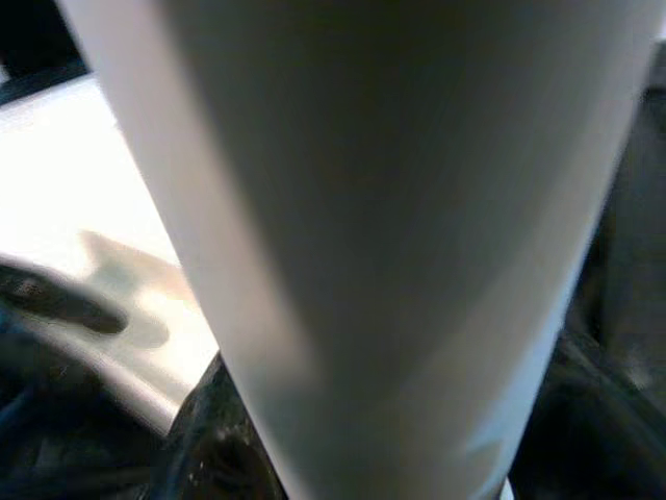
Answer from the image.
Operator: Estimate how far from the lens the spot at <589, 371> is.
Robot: About 6.3 cm
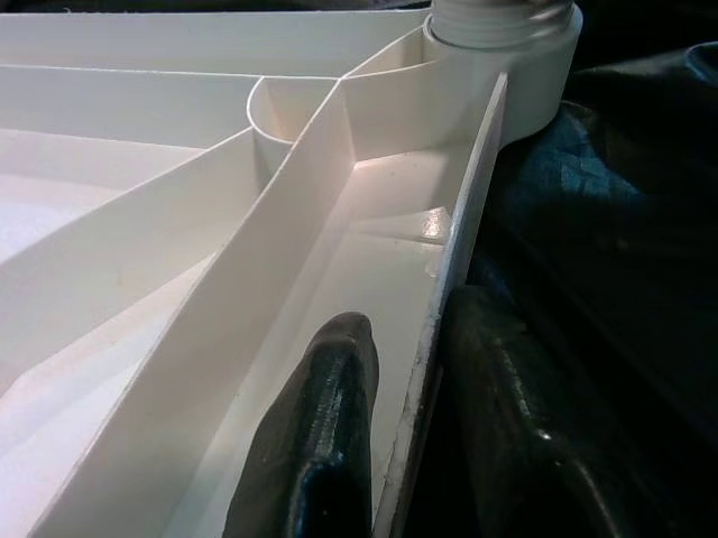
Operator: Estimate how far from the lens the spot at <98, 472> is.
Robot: About 8.8 cm
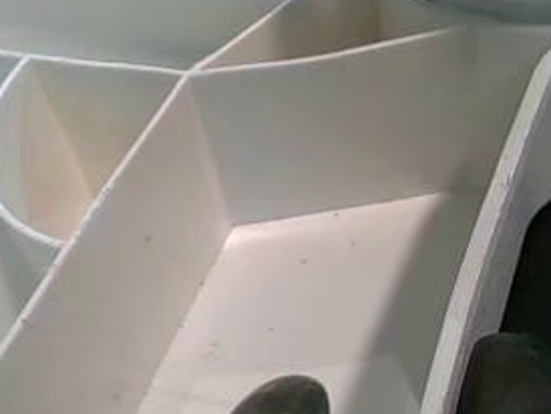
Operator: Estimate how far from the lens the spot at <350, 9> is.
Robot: About 17.5 cm
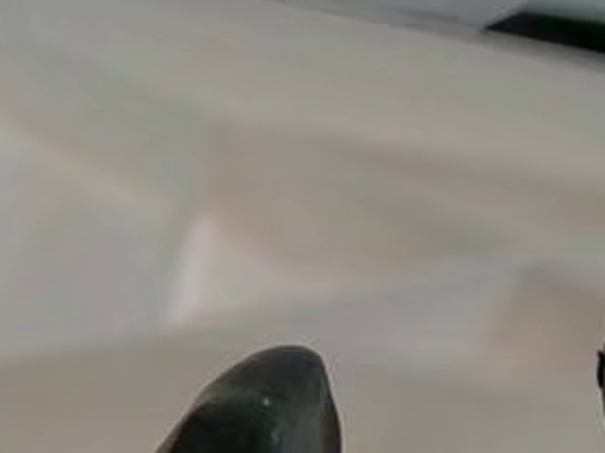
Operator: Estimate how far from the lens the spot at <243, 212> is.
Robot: About 28.3 cm
